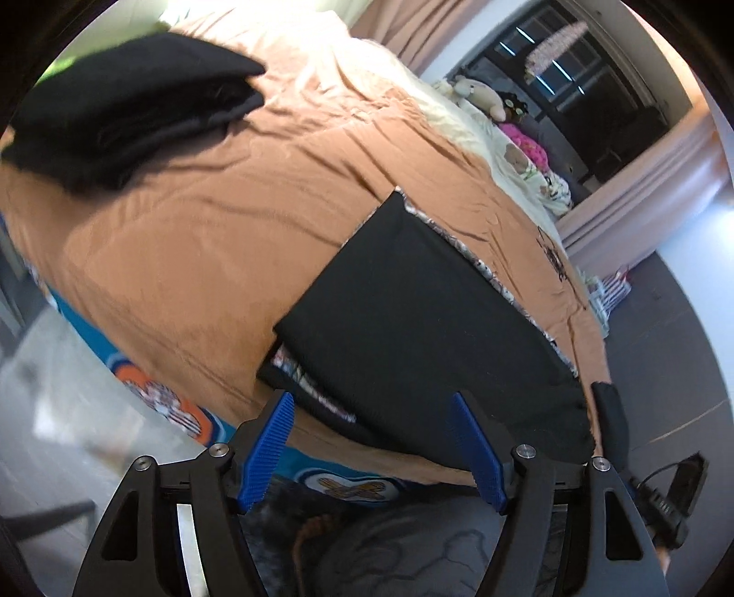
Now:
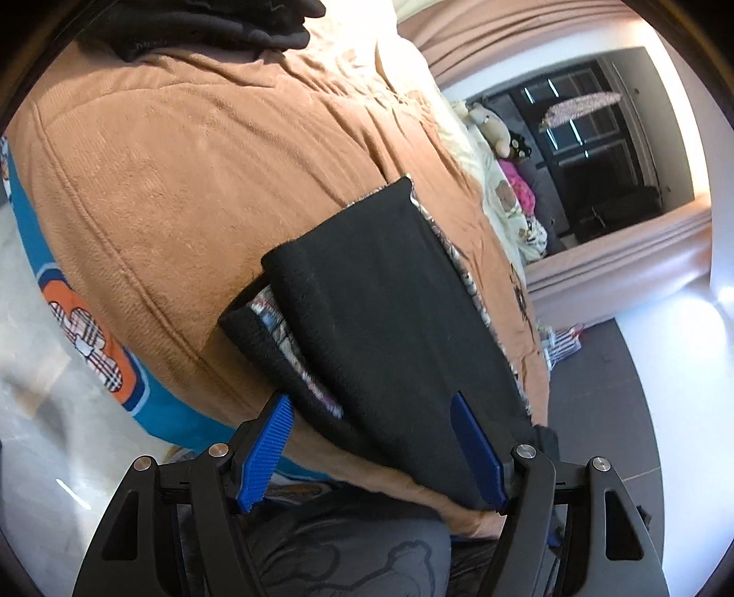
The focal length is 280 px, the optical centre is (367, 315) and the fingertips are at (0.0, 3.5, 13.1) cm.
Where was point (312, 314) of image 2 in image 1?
[315, 357]
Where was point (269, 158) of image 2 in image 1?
[263, 231]
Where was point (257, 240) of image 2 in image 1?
[271, 308]
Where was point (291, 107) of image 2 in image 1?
[270, 171]
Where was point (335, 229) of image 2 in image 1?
[333, 273]
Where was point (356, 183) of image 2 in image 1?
[348, 217]
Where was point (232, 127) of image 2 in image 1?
[225, 218]
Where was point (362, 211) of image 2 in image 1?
[358, 243]
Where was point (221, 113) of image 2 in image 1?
[213, 209]
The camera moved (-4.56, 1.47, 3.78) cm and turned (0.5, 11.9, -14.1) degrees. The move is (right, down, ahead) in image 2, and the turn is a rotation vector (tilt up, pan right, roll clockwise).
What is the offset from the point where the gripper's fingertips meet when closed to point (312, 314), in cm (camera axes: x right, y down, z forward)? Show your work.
Match in image 1: (315, 357)
Lens distortion: small
Without the rotation = (315, 357) rotated by (-0.5, -11.9, 14.1) degrees = (242, 340)
Disparity in x = 242 - 312 = -70 px
Pixels from centre = 242 - 367 = -125 px
Depth = (focal length * move right - pixels from centre * move ahead) / disparity = (280 * (-4.56) - (-125) * 3.78) / (-70) = (-1276.8 - (-472.5)) / (-70) = -804.3 / (-70) = 11.5 cm
Right of the camera = (x - centre x) * depth / focal length = (312 - 367) * 11.5 / 280 = -2.3 cm
Down from the camera = (y - centre y) * depth / focal length = (314 - 315) * 11.5 / 280 = 0.0 cm
Offset = (right, down, depth) - fingertips = (-2.3, 0.0, 11.5) - (0.0, 3.5, 13.1) = (-2.3, -3.5, -1.6) cm
Is that point where the fingertips would close? no
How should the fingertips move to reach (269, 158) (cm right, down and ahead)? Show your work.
Match in image 1: (263, 231)
Lens distortion: too large to triangulate
Depth by eye ≈ 16.7 cm
Right of the camera ≈ -6.9 cm
Down from the camera ≈ -11.1 cm
Offset = (right, down, depth) - fingertips = (-6.9, -11.1, 16.7) - (0.0, 3.5, 13.1) = (-6.9, -14.6, 3.6) cm
Is that point where the fingertips would close? no
